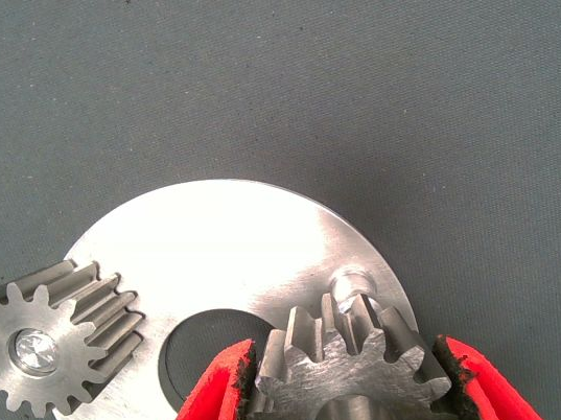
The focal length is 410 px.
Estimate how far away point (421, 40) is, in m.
0.126
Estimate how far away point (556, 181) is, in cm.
13.5
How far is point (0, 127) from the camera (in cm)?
13.5
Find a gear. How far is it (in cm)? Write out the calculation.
Position in the image: (53, 329)
Edge pixels: (30, 274), (80, 402)
Apparent span = sqrt((80 - 30)^2 + (402 - 274)^2) = 137 px
Actual span: about 4.1 cm
Depth = focal length * actual span / apparent span = 410 * 4.1 / 137 = 12.3 cm
